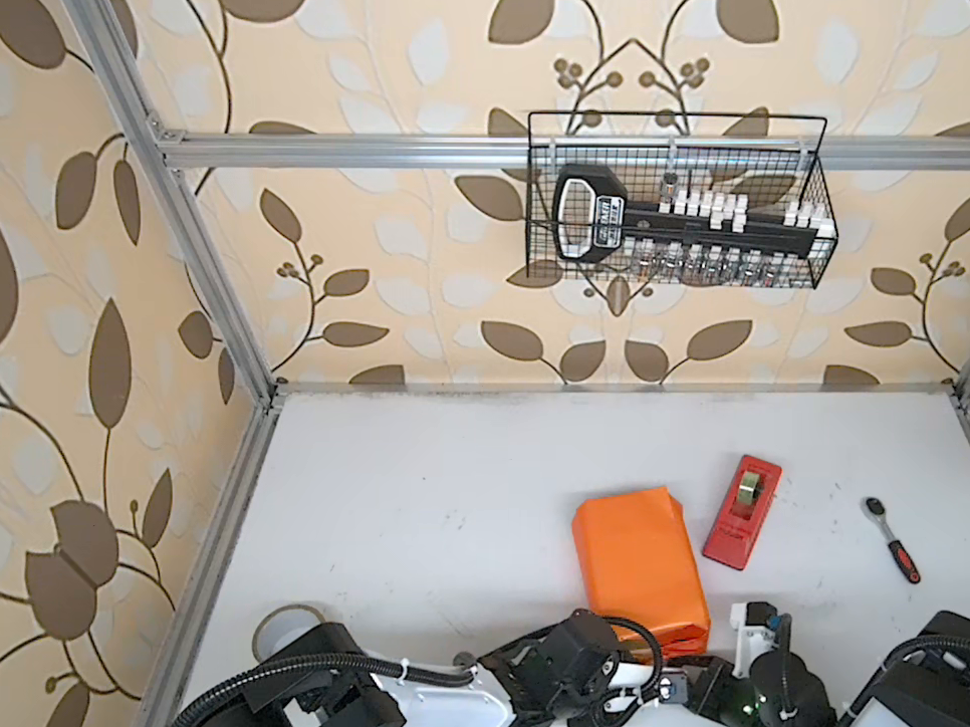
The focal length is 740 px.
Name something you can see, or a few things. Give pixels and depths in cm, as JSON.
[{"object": "socket set black rail", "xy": [695, 234], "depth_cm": 85.5}, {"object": "ratchet wrench red handle", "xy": [874, 506], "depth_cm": 106.0}]
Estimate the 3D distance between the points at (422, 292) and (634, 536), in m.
0.491
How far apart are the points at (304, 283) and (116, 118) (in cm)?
30.2
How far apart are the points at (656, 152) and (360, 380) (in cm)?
62.5
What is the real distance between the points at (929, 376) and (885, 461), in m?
0.213
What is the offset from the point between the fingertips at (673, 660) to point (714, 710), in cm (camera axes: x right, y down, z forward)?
3.3, 3.1, -9.4
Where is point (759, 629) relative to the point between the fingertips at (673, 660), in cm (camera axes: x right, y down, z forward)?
8.6, -5.7, -8.1
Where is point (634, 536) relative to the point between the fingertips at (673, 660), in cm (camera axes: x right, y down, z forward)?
-4.4, -14.8, 5.7
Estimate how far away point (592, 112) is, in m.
0.912
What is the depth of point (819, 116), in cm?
88.5
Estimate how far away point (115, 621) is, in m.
0.887
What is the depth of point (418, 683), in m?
0.540
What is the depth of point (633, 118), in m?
0.915
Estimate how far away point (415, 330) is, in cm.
117.3
